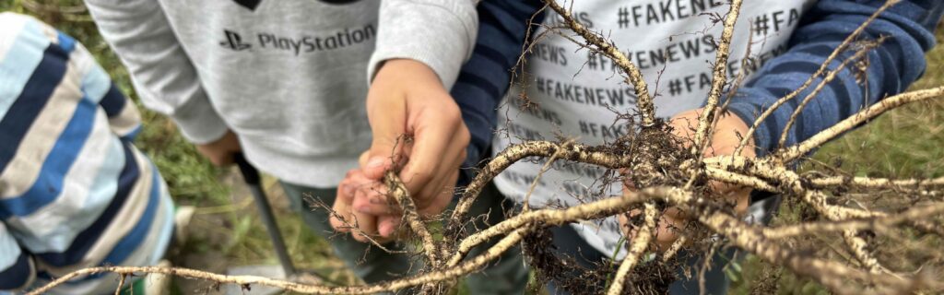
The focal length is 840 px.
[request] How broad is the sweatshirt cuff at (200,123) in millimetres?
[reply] about 65 mm
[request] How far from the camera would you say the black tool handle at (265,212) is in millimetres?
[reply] about 1190 mm
